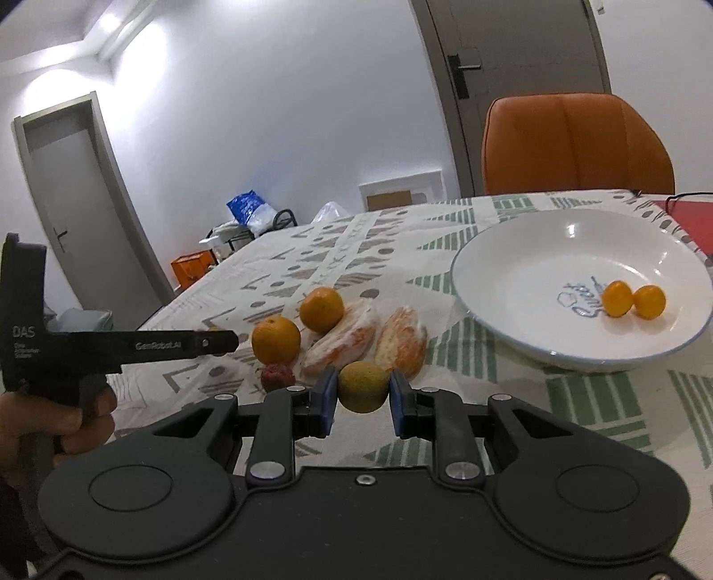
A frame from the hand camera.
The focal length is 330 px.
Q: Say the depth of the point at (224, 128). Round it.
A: 178 cm
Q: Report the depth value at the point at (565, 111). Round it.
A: 57 cm
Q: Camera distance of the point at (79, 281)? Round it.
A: 180 cm
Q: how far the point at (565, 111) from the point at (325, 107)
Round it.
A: 133 cm
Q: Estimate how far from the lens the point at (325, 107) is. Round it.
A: 157 cm
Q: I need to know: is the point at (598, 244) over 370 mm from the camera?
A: No
